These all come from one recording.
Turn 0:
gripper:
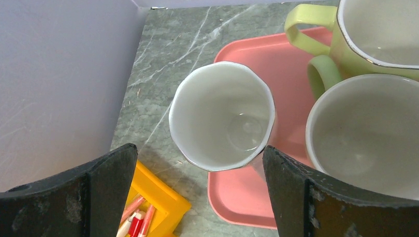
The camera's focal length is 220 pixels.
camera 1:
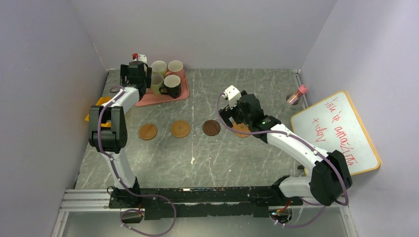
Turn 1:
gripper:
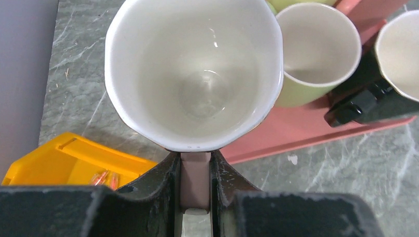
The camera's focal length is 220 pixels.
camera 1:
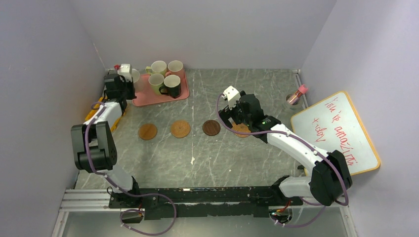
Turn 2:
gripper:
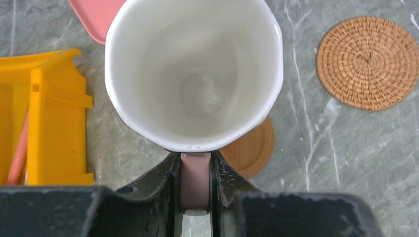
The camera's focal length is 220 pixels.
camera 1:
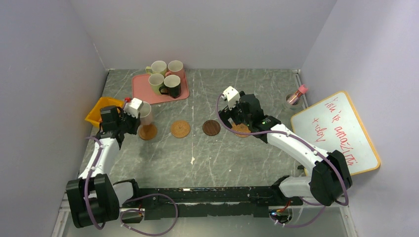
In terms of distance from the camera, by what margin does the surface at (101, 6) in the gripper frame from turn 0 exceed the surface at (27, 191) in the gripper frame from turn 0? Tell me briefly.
Looks like 258 millimetres.

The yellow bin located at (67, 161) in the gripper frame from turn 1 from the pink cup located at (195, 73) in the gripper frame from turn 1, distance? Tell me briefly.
Just about 205 millimetres.

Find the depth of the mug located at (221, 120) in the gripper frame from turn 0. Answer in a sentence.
It's roughly 252 millimetres from the lens.

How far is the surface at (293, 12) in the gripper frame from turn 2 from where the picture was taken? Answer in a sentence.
It's roughly 248 millimetres from the lens.

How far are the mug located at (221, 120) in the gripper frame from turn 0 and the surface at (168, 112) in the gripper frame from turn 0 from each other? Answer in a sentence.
It comes to 101 millimetres.

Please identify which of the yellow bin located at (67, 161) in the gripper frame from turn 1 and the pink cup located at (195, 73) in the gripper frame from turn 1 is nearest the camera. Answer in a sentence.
The pink cup sits closer.

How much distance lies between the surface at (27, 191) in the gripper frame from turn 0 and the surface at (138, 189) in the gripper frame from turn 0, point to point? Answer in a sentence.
It's about 202 millimetres.

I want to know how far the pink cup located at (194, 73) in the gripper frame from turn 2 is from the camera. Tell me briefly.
Roughly 156 millimetres.

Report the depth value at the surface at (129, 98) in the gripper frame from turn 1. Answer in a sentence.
It's roughly 106 millimetres from the lens.

